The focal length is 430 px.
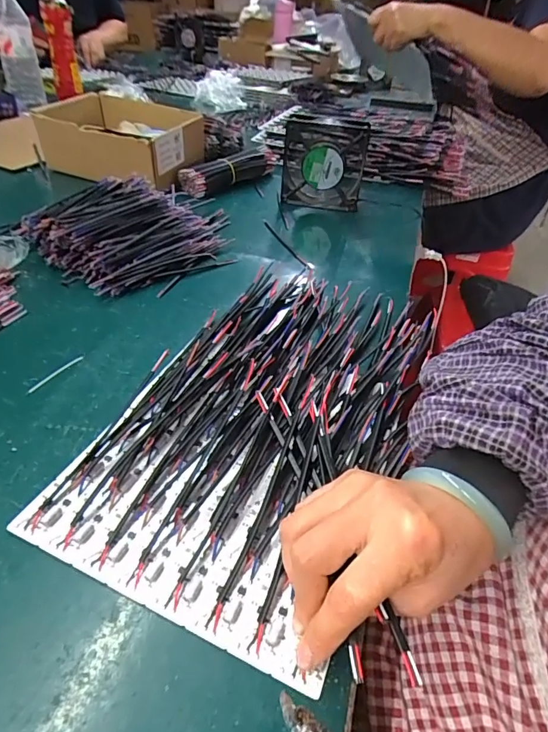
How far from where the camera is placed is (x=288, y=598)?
248mm

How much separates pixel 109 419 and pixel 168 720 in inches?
7.97

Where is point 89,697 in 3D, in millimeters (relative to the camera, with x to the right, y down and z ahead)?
(-89, 159, 209)

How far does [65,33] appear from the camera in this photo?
1128mm

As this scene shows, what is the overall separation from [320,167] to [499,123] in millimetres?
699

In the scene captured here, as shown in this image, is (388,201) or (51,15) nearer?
(388,201)

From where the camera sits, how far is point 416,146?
77.5 cm

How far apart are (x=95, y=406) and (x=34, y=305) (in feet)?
0.570

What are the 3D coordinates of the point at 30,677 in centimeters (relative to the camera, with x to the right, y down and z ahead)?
(-11.9, 15.2, 21.3)

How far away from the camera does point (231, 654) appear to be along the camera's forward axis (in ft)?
0.740

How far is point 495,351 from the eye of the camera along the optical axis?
0.340 meters

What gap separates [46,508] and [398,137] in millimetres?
818

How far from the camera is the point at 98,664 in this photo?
0.220m

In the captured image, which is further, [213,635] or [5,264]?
[5,264]

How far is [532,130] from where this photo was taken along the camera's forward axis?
102.7 cm

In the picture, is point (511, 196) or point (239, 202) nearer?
point (239, 202)

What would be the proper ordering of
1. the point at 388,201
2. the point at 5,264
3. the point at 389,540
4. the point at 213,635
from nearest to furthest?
the point at 389,540 → the point at 213,635 → the point at 5,264 → the point at 388,201

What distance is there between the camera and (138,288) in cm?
48.6

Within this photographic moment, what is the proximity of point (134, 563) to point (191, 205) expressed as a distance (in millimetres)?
512

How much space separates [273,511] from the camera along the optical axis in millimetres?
286

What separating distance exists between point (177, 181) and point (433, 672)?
69.8 centimetres

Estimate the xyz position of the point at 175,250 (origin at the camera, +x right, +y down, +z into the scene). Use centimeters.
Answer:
(-12.2, -14.4, 53.3)

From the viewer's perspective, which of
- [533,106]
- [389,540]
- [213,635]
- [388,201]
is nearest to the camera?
[389,540]
